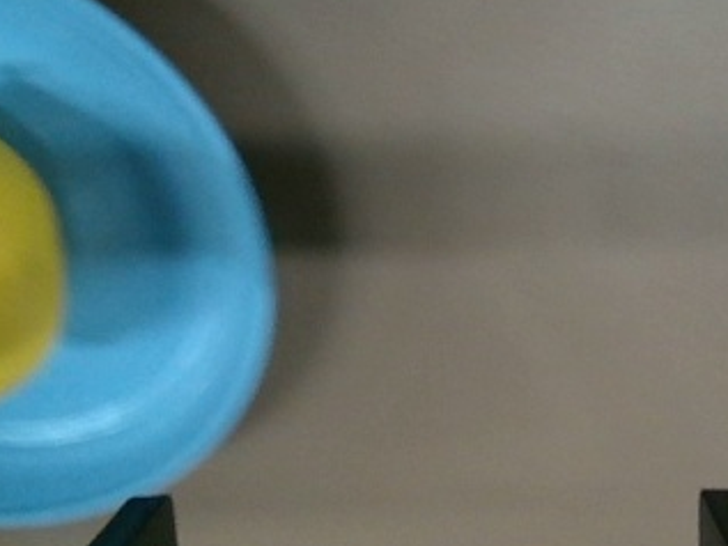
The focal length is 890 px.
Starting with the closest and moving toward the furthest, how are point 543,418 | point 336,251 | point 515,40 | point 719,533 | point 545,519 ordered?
point 719,533 < point 515,40 < point 336,251 < point 543,418 < point 545,519

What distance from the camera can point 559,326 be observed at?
0.295 metres

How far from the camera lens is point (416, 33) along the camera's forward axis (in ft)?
0.821

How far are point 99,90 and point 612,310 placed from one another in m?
0.171

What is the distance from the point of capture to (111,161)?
0.274 meters

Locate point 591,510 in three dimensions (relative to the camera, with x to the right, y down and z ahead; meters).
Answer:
(0.086, 0.089, 0.334)

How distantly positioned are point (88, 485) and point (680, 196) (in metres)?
0.218

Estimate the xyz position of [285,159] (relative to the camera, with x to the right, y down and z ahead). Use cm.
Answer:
(-2.3, -3.5, 27.6)

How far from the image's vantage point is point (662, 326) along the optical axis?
0.291m

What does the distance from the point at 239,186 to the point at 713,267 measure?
0.150 metres

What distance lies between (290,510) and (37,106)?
172mm

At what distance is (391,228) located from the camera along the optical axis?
28.3 cm

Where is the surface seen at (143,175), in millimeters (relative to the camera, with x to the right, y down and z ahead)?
(-64, -30, 274)

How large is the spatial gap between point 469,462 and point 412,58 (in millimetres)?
152

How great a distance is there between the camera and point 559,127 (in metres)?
0.259

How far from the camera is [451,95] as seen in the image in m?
0.259

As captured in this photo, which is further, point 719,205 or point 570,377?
point 570,377

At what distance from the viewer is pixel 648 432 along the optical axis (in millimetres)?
313

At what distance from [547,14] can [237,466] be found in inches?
7.78

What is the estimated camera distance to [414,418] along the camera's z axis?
12.64 inches

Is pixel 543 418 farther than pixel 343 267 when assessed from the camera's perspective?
Yes

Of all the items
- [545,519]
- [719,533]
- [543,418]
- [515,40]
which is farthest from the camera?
[545,519]
